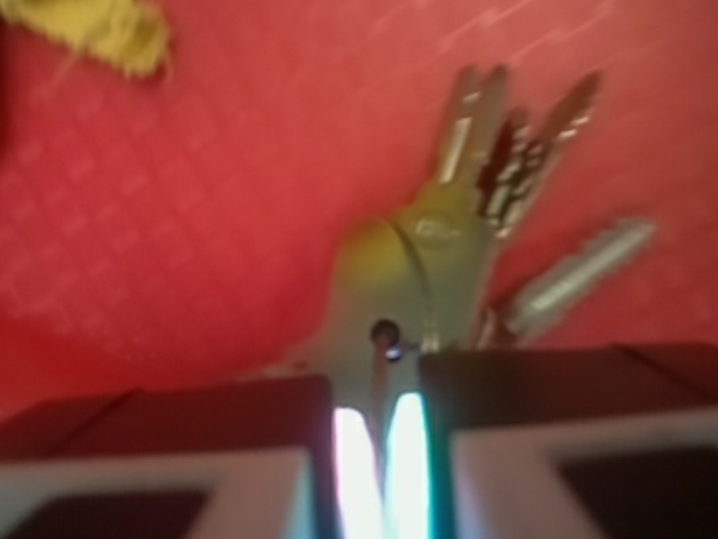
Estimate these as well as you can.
Q1. Give me the depth of pixel (119, 382). Answer in a sentence.
A1. It's about 10.9 cm away.

Q2. How far does the camera sit from pixel (275, 202)? Answer in a sentence.
A2. Pixel (275, 202) sits about 9.7 cm away.

Q3. please estimate depth for pixel (439, 268)
Answer in a sentence.
A3. I'd estimate 8.9 cm.

Q4. How much distance separates the camera from pixel (591, 65)? Tell me briefly.
A4. About 8.4 cm.

